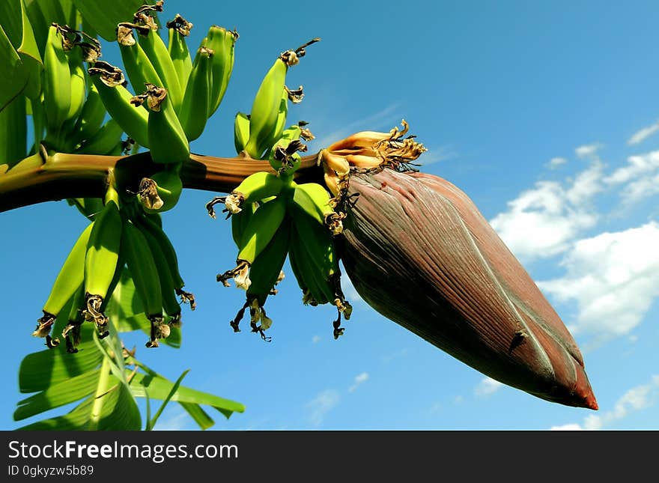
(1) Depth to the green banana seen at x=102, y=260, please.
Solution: Depth: 72.3cm.
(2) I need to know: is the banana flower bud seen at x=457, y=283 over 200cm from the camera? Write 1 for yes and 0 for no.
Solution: 0
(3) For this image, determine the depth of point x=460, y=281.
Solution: Maybe 69.4cm.
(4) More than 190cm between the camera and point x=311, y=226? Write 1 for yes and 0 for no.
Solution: 0
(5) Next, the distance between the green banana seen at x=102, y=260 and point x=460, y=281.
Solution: Roughly 28.5cm.
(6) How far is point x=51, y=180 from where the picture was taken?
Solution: Around 73.1cm.
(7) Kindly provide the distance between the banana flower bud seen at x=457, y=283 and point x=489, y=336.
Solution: Approximately 4.7cm.
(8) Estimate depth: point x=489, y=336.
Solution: Roughly 69.2cm.
